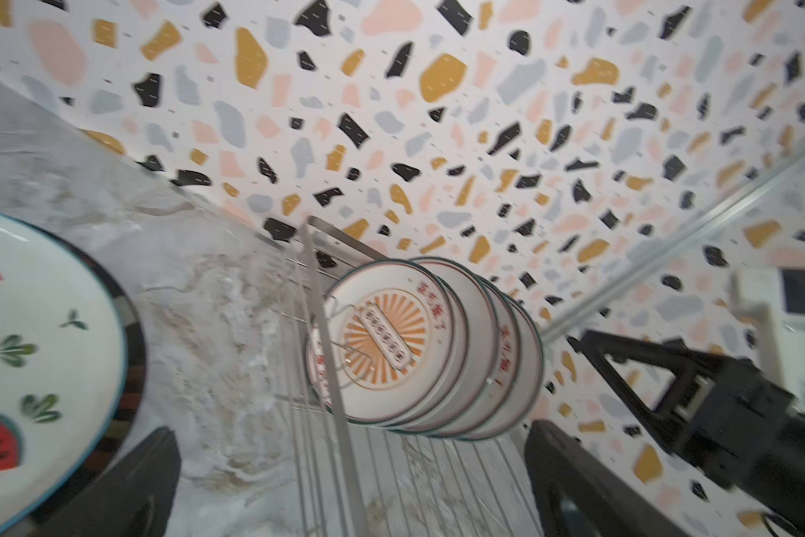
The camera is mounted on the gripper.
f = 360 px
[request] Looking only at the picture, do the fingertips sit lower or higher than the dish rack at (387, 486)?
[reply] The fingertips are higher in the picture.
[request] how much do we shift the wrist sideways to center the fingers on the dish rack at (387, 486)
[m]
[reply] 0.040 metres to the right to line up with the dish rack at (387, 486).
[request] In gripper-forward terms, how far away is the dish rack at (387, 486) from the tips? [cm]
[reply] Something like 17.7 centimetres.
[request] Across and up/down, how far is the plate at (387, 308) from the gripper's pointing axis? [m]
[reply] In the gripper's frame, pointing the fingers straight at the plate at (387, 308) calls for a shift of 0.042 metres to the right and 0.167 metres down.
